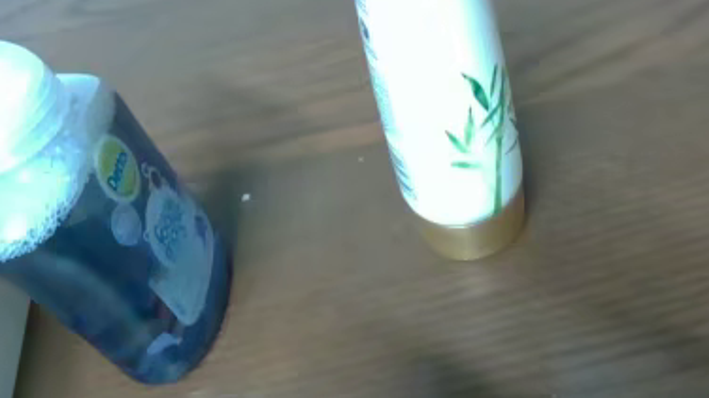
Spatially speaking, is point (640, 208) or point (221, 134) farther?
point (221, 134)

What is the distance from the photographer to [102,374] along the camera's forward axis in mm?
266

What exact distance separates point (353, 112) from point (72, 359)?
17.9 centimetres

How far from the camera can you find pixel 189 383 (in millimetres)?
250

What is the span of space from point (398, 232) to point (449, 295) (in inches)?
1.62

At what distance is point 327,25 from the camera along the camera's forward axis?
39.5 centimetres

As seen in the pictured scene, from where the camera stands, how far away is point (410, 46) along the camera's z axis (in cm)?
17.8

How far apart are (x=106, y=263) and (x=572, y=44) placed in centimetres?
24.6

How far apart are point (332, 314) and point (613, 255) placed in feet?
0.377

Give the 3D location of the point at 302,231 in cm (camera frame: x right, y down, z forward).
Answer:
(-2.3, 1.5, 28.7)

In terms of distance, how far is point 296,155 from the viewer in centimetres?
32.3

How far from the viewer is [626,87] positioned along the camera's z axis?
0.285m

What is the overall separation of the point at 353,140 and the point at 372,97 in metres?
0.032

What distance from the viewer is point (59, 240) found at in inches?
7.71

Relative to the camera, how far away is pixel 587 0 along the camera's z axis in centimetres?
33.7

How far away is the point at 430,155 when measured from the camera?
0.674ft

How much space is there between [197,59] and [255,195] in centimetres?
14.2

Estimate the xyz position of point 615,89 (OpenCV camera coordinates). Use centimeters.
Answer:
(12.5, -5.3, 28.7)

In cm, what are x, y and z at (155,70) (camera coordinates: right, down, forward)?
(-12.7, -8.2, 41.8)

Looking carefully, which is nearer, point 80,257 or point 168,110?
point 80,257

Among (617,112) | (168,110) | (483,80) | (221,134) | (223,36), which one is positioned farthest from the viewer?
(223,36)

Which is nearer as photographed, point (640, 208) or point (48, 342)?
point (640, 208)

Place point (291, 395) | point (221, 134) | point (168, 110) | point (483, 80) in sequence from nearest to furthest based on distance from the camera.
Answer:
1. point (483, 80)
2. point (291, 395)
3. point (221, 134)
4. point (168, 110)
